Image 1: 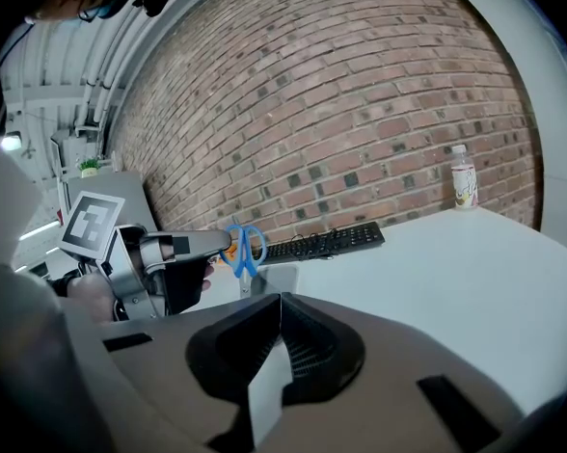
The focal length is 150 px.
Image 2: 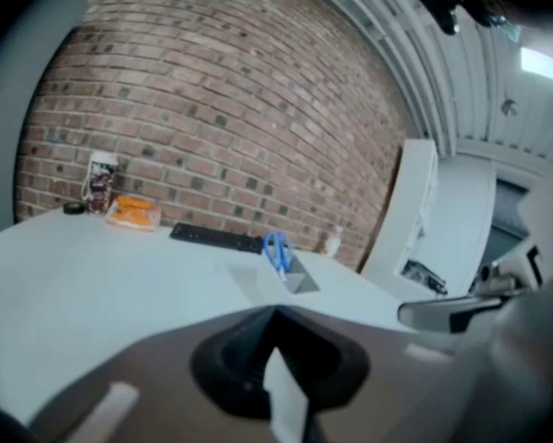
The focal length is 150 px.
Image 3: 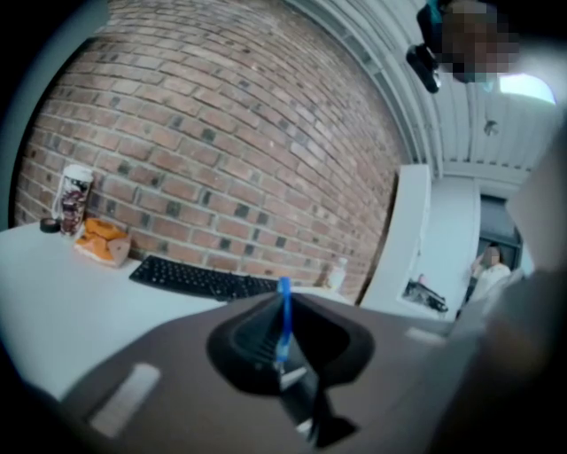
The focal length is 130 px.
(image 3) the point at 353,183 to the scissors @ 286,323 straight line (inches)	29.7
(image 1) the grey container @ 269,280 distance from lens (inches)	9.6
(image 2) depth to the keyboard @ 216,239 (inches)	17.2
